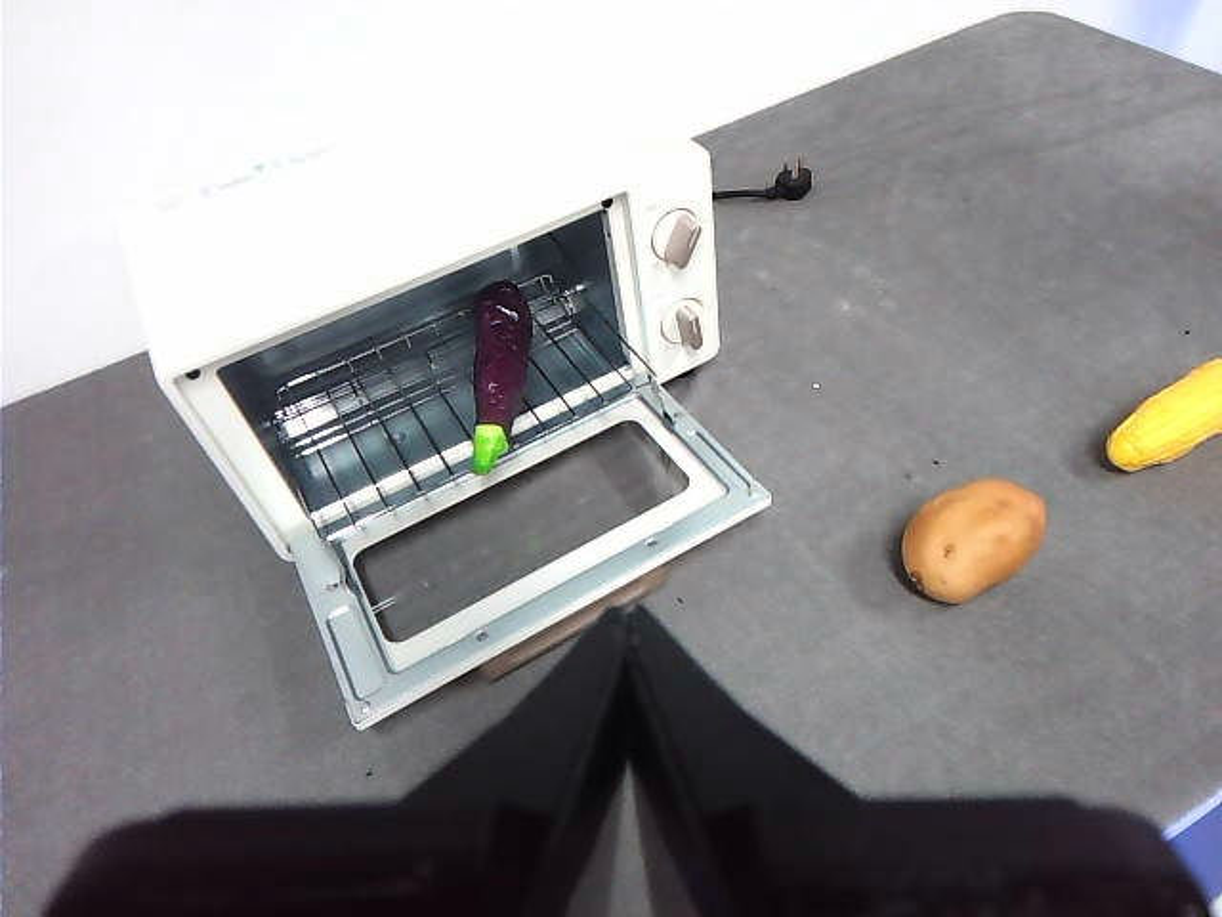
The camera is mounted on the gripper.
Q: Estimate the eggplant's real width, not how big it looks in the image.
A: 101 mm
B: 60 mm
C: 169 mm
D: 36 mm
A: D: 36 mm
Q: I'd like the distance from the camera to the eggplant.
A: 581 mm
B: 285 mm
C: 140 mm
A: A: 581 mm
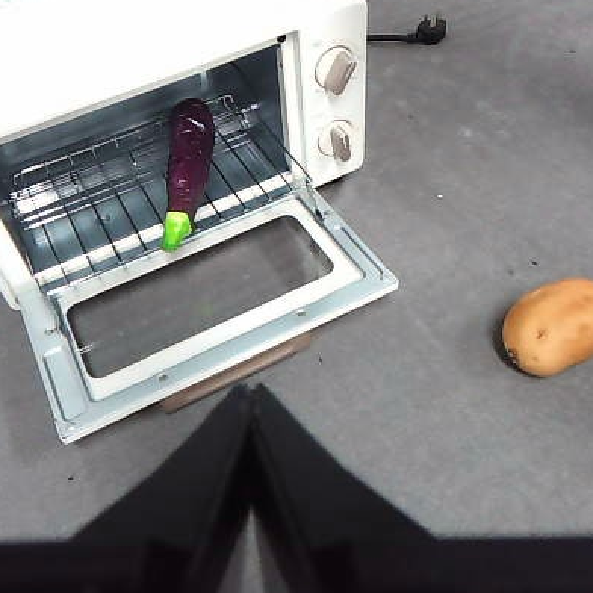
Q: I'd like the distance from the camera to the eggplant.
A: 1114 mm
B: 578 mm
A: B: 578 mm
